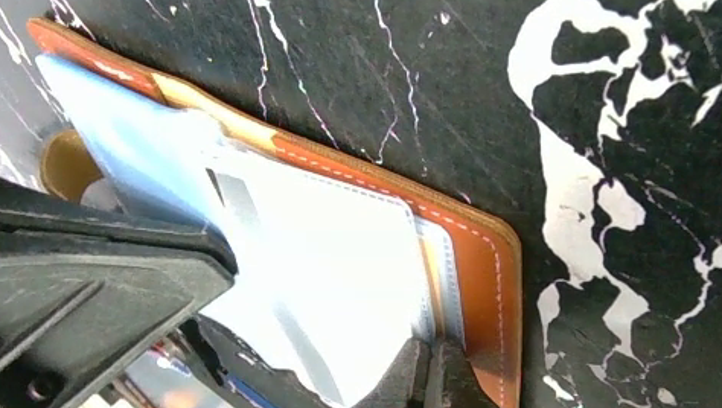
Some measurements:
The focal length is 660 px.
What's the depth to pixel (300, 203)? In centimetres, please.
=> around 15.0cm
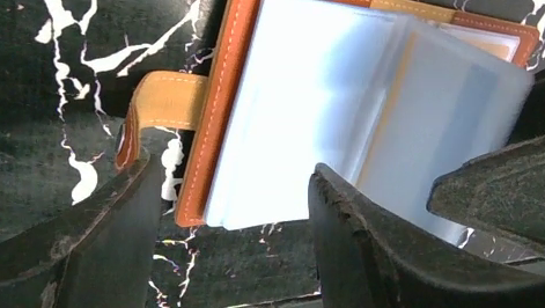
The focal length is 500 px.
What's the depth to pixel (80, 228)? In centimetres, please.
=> around 9.2cm
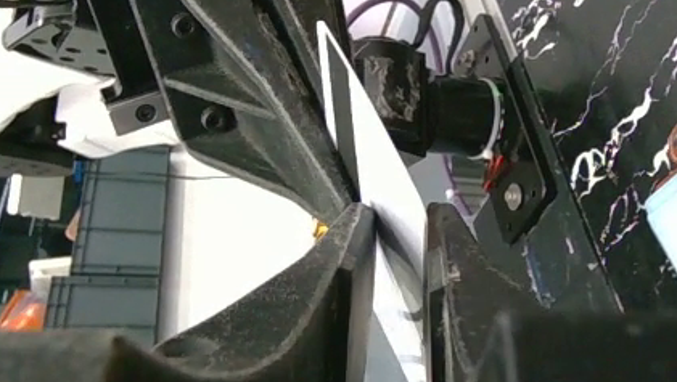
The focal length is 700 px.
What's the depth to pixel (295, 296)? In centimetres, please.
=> around 9.4cm
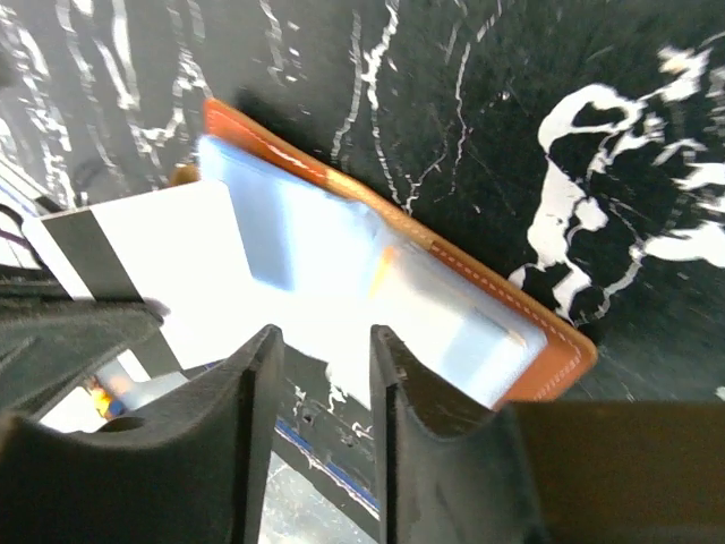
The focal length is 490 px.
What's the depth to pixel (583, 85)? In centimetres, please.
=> around 10.9cm
